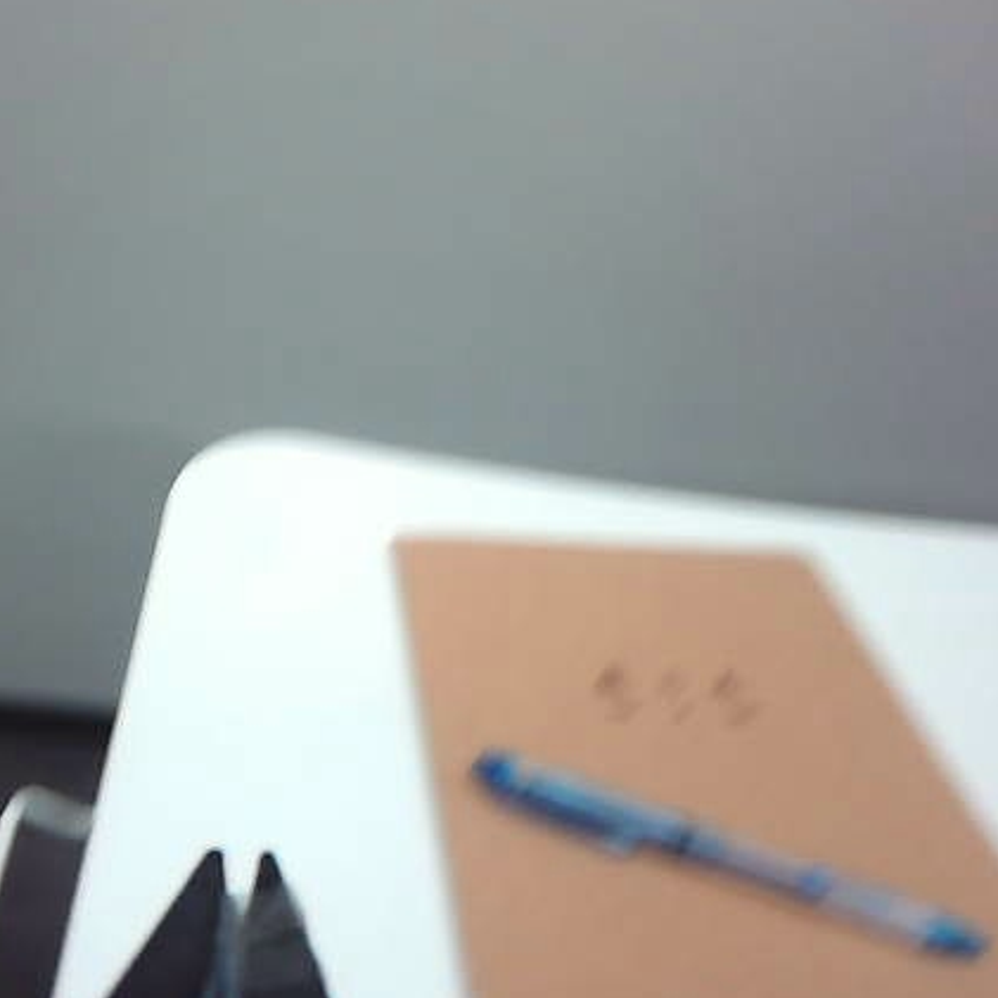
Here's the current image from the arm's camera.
Which way must you shift to be aligned with the pen at pixel [724, 849]: left or right?
Right

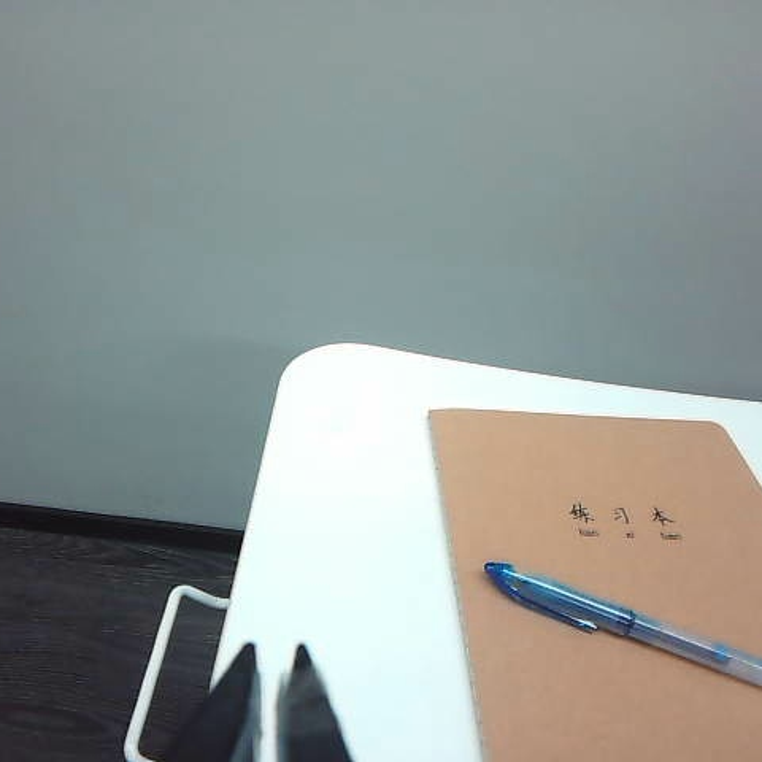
Which way must you shift to be aligned with the notebook at pixel [616, 475]: left or right?
Right

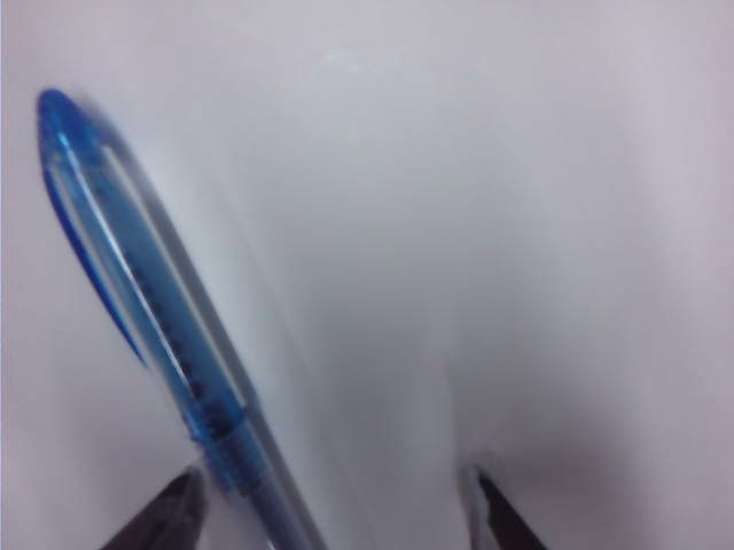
Which way must you shift to be aligned with the pen at pixel [150, 311]: left or right?
Left

